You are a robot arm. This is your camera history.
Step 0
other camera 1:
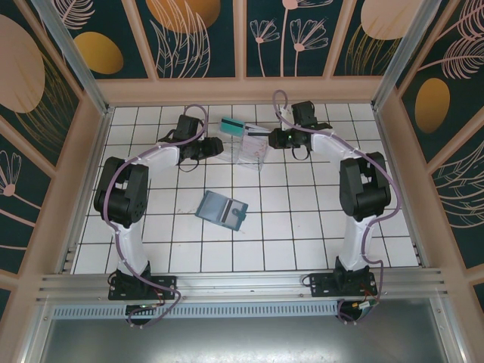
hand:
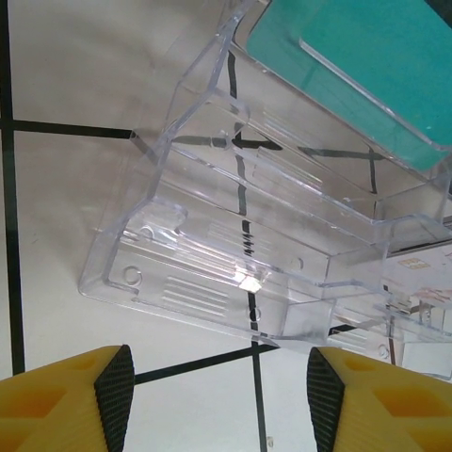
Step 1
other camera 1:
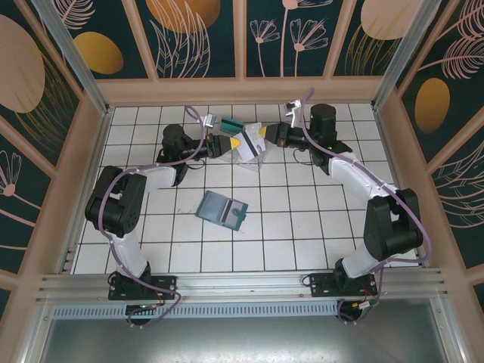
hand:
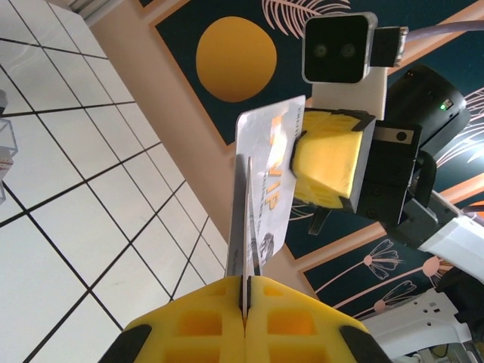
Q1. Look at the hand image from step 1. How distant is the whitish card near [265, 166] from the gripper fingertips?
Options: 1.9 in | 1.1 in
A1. 1.9 in

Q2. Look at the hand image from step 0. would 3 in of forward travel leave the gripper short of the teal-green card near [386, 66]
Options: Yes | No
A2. No

